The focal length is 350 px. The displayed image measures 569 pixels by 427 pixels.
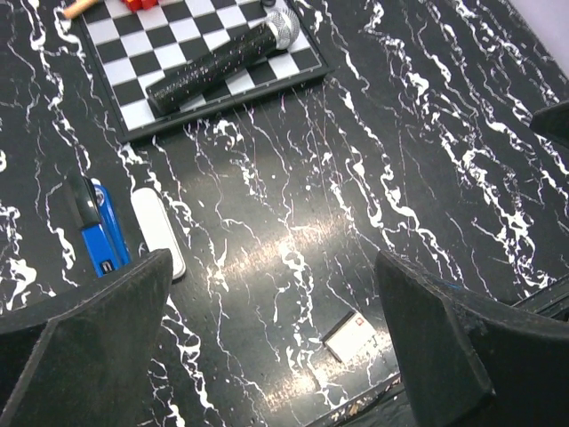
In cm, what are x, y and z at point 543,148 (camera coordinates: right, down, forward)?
(41.5, -10.6, 53.7)

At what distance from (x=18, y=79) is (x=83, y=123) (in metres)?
0.11

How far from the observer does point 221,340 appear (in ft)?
1.33

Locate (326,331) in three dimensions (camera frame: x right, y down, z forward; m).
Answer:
(0.059, 0.140, 0.423)

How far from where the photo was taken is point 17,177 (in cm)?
43.3

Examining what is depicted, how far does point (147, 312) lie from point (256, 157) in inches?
14.68

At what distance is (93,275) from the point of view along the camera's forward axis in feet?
1.35

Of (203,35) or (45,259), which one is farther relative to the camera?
(203,35)

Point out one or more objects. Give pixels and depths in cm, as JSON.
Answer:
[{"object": "blue stapler", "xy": [105, 240], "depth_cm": 37.8}]

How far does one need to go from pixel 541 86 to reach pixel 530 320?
67.1 cm

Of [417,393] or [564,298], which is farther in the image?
[564,298]

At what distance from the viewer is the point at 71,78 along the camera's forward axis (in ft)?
1.57

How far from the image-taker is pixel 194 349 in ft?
1.31

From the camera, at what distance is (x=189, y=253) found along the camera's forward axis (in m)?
0.43

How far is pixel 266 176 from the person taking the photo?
47.1 centimetres

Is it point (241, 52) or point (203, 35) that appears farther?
point (203, 35)

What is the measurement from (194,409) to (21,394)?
368mm

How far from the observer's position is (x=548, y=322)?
0.07 meters
